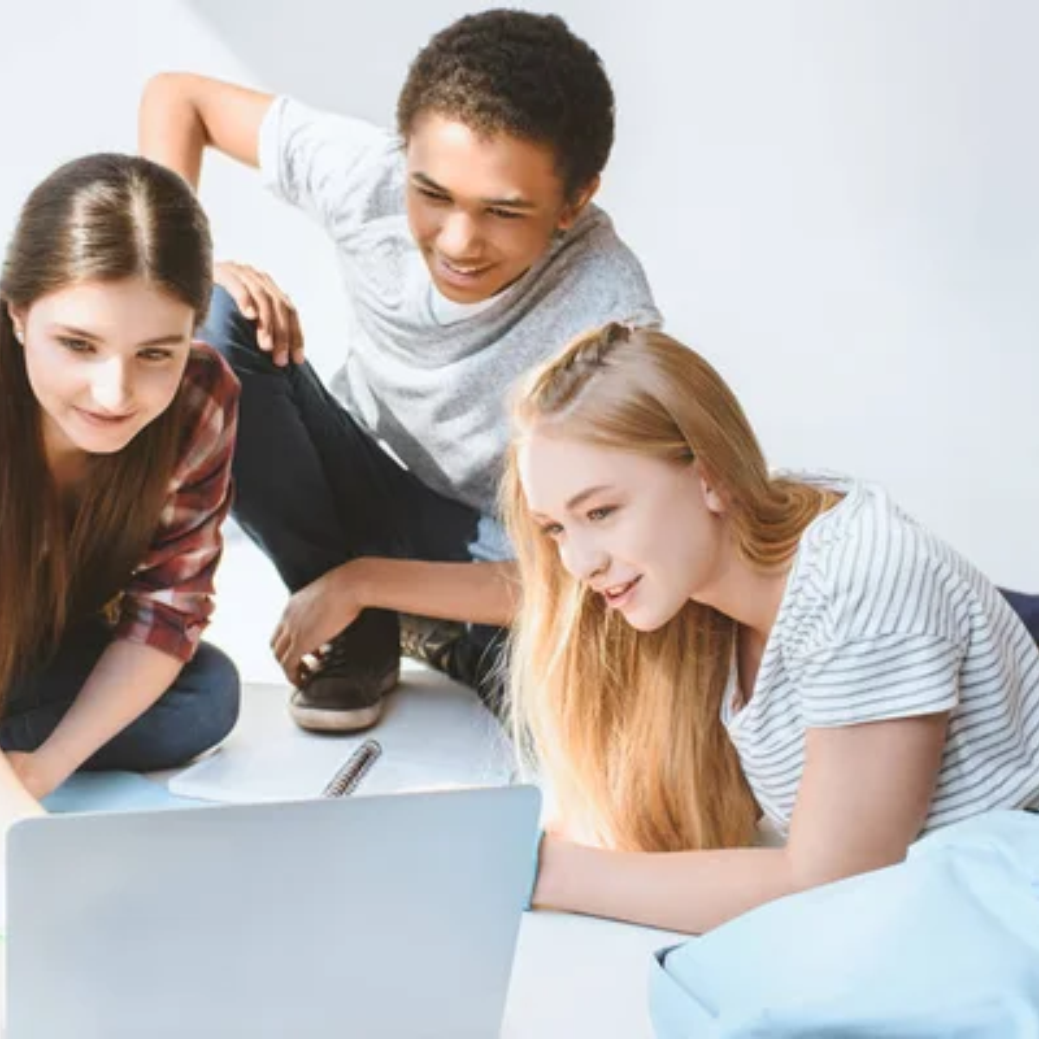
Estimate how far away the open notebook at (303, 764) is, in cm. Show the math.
Edge pixels: (168, 779), (513, 755)
Physical size: about 33.0 cm
Size in the image = sqrt((513 - 168)^2 + (779 - 755)^2) = 346 px
Focal length: about 3260 px
Distance = focal length * physical size / size in the image = 3260 * 33.0 / 346 = 310.9 cm
